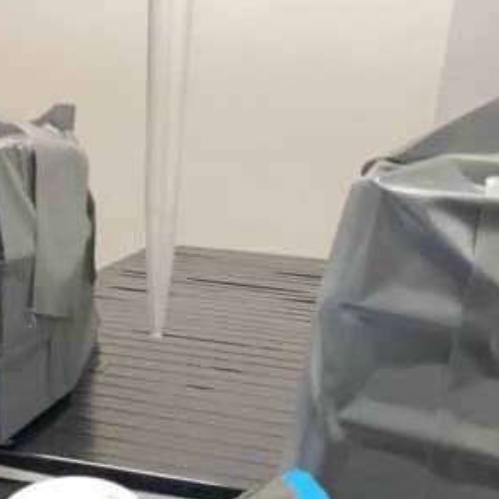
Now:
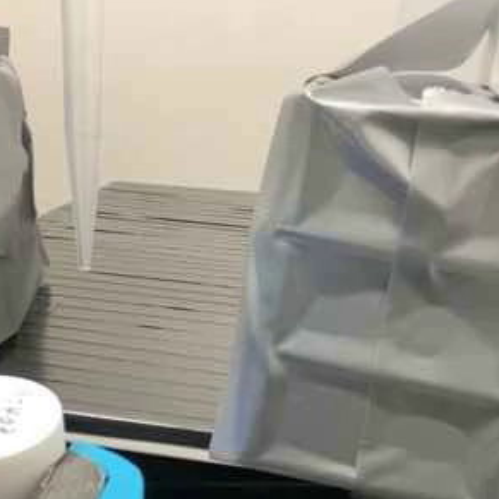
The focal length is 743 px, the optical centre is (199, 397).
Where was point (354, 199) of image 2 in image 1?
[418, 277]
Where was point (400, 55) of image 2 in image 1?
[458, 141]
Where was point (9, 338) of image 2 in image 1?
[66, 395]
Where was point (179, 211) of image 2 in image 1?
[220, 273]
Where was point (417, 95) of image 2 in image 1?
[479, 181]
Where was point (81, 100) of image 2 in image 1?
[160, 181]
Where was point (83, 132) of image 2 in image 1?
[160, 211]
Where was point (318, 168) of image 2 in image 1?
[383, 248]
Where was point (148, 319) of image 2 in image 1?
[196, 379]
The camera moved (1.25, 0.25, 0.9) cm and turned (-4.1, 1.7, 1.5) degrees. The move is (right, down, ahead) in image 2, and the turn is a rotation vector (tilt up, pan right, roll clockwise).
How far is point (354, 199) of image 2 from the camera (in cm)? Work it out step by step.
Same point in image 1: (418, 277)
Lens distortion: small
Without the rotation = (418, 277) rotated by (4.1, -1.7, -1.5) degrees = (393, 217)
Shift in x = 393 - 354 = 39 px
Pixels from centre = 393 - 199 = 194 px
Depth = (focal length * move right - pixels from centre * move ahead) / shift = (743 * 1.25 - 194 * 0.9) / 39 = (928.75 - 174.6) / 39 = 754.15 / 39 = 19.3 cm
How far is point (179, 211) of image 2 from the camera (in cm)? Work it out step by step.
Same point in image 1: (220, 273)
Lens distortion: small
Without the rotation = (220, 273) rotated by (4.1, -1.7, -1.5) degrees = (194, 217)
Shift in x = 194 - 179 = 15 px
Pixels from centre = 194 - 199 = -5 px
Depth = (focal length * move right - pixels from centre * move ahead) / shift = (743 * 1.25 - (-5) * 0.9) / 15 = (928.75 - (-4.5)) / 15 = 933.25 / 15 = 62.2 cm
